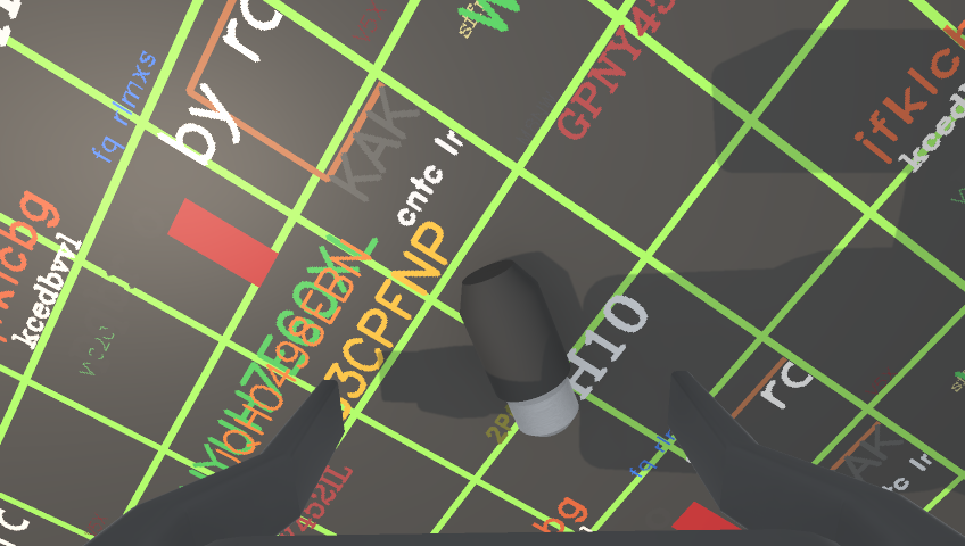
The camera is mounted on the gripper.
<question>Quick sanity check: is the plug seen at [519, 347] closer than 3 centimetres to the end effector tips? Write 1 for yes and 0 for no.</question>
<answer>1</answer>
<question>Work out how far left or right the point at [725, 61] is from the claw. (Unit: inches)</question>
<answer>Right 2.0 inches.</answer>
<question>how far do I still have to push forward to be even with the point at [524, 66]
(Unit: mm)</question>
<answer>Roughly 19 millimetres.</answer>
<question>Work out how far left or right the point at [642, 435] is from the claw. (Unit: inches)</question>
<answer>Right 1.6 inches.</answer>
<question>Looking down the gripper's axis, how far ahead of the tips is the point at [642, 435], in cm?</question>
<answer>Roughly 1.9 centimetres.</answer>
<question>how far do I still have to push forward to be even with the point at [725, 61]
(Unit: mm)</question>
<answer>Roughly 21 millimetres.</answer>
